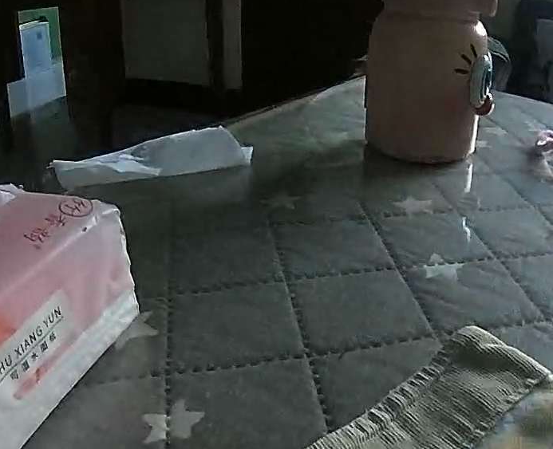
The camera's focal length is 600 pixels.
Say whether the pink bottle seen at [426, 50] sits closer to the lens than the ribbed green cuff seen at [413, 425] does.
Answer:
No
What distance is the point at [333, 171] from the camera at, in mm?
Answer:
390
Is the point at [87, 408] nearer than 100 mm to the camera or not?
Answer:
No
